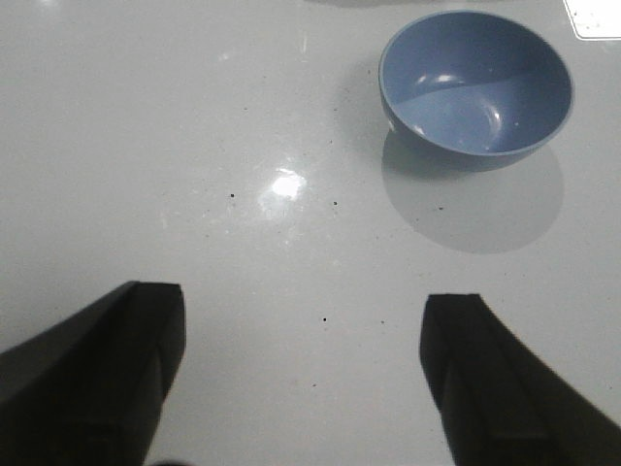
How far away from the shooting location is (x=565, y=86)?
338mm

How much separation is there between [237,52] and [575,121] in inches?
11.54

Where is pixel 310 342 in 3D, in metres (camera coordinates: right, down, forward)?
(0.000, 0.085, 0.308)

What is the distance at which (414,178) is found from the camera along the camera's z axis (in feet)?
1.20

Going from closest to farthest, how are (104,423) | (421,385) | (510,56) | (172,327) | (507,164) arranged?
(104,423), (172,327), (421,385), (507,164), (510,56)

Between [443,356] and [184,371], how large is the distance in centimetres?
24.3

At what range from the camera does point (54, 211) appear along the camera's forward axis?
356 mm

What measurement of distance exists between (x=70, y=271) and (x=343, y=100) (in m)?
0.25

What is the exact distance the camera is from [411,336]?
0.31m

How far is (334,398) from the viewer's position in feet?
0.96

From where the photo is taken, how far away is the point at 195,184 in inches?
14.36

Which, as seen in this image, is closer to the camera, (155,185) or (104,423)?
(104,423)

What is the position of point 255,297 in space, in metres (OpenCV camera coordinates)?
(-0.038, 0.058, 0.322)

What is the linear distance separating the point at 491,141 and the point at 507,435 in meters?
0.34

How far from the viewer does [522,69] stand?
37.5 cm

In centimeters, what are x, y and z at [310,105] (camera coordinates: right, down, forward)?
(-0.1, -8.9, 40.1)

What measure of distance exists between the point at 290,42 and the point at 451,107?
0.515 feet

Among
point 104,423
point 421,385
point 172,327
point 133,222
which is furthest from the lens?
point 133,222

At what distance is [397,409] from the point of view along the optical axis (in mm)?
289

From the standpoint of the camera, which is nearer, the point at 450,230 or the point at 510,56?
the point at 450,230

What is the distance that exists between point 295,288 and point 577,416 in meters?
0.26

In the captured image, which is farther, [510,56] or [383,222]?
[510,56]

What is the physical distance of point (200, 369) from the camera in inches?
11.86
